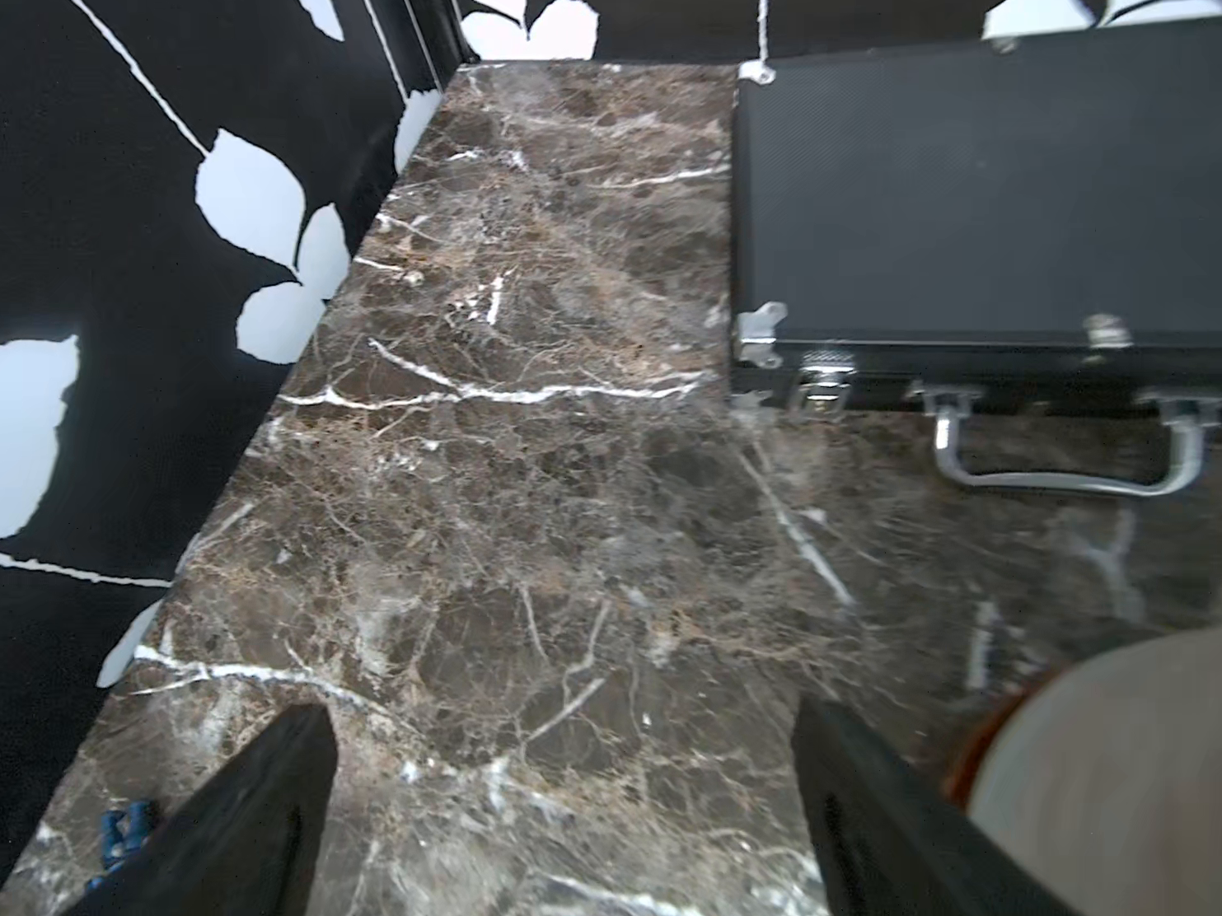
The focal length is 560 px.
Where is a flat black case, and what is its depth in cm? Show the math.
Pixel: (1026, 191)
Edges: (1048, 34), (1048, 488)
Size in the image = 488 - 34 = 454 px
Actual size ≈ 24.0 cm
Distance = focal length * actual size / size in the image = 560 * 24.0 / 454 = 29.6 cm
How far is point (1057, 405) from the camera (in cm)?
27.3
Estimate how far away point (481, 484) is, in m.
0.327
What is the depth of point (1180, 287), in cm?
23.8
